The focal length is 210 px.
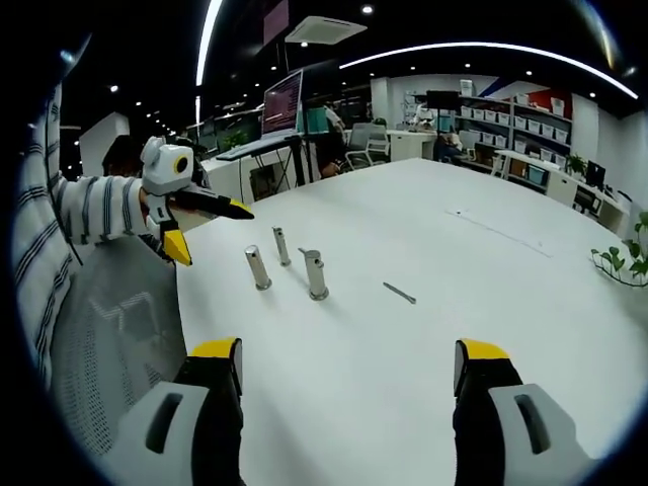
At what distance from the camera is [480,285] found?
259 mm

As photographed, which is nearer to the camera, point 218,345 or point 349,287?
point 218,345

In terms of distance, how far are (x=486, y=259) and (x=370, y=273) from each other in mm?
210

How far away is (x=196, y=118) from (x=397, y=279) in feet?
19.895

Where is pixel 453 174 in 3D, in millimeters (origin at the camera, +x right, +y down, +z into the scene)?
(486, -304, 763)

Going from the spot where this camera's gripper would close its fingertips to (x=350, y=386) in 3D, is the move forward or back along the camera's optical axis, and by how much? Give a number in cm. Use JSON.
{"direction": "forward", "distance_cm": 4.6}

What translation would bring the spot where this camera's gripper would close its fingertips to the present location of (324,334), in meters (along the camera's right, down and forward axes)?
(-0.017, 0.036, 0.101)

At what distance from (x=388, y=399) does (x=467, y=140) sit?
5.517 metres

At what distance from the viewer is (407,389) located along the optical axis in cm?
16.1

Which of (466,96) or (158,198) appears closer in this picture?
(158,198)

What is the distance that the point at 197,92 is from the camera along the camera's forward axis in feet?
11.092

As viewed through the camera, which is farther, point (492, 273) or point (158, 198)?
point (492, 273)

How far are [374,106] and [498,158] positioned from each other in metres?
4.352

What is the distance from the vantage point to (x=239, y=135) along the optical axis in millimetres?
2509

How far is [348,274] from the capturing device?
30.9 cm

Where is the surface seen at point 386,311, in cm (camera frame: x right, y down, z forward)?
(6.0, 7.7, 24.7)

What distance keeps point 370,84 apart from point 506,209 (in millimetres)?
6498

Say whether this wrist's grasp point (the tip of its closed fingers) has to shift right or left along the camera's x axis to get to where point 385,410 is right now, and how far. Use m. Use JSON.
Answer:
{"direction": "right", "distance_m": 0.039}

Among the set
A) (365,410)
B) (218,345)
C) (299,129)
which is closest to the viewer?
(218,345)

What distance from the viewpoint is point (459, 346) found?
0.420ft

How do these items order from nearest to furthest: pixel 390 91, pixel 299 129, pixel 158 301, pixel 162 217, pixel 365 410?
pixel 365 410 < pixel 162 217 < pixel 158 301 < pixel 299 129 < pixel 390 91

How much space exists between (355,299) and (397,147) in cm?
351.4

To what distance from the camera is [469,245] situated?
0.343 m

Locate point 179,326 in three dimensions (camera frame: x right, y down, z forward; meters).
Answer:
(-0.262, 0.132, 0.270)

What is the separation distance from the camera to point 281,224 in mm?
472

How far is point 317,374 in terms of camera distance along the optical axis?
0.608 ft

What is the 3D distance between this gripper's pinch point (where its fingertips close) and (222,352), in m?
0.079
